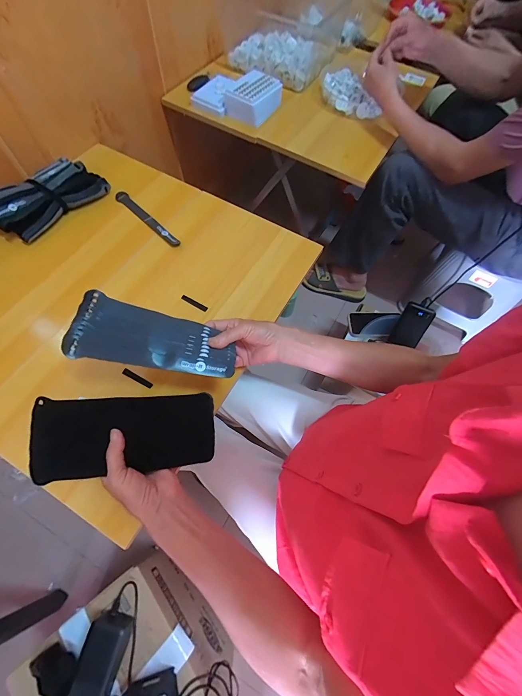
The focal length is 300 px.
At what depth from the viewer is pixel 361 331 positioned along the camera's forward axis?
34.88 inches

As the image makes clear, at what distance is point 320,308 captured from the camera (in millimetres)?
1131

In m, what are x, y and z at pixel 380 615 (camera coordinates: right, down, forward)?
(0.077, 0.172, 0.194)

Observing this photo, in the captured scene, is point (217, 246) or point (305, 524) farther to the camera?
point (217, 246)

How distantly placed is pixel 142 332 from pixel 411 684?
1.245 feet

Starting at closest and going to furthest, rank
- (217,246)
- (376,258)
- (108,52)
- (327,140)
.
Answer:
(217,246), (108,52), (327,140), (376,258)

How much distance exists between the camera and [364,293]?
1155mm

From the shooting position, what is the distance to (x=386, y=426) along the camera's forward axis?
304mm

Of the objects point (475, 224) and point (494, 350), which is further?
point (475, 224)

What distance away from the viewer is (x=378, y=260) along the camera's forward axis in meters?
1.30

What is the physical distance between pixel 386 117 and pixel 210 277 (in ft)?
2.05

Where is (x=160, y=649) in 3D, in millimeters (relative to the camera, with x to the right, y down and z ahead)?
(-171, 512, 513)

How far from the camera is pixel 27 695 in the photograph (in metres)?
0.47

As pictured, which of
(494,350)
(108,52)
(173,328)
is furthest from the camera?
(108,52)

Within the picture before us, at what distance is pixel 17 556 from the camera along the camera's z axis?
823mm

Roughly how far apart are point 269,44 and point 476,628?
133.8 cm

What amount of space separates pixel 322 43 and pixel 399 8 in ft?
1.31

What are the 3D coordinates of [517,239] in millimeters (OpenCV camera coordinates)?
(621, -262, 732)

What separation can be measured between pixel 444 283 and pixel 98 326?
1.02 m

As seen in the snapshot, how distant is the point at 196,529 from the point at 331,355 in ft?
0.88

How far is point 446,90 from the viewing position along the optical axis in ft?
3.03

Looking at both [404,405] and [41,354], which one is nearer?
[404,405]

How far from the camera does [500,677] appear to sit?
0.14m
